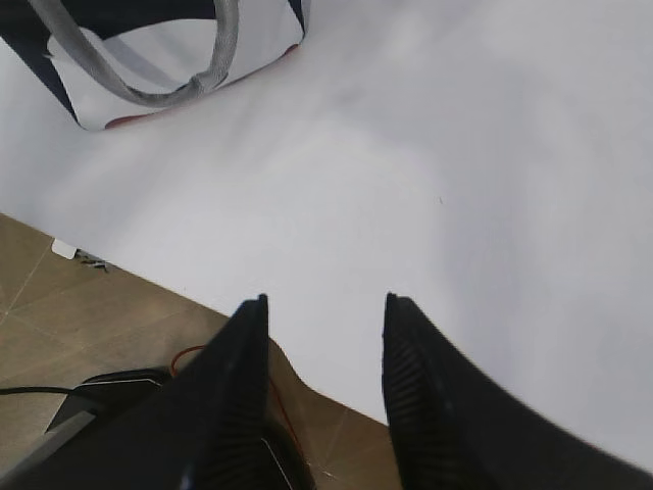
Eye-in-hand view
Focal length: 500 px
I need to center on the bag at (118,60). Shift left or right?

left

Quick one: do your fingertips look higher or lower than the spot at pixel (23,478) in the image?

higher

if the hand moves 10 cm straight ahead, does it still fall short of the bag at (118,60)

yes

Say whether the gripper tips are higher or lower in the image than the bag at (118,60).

lower

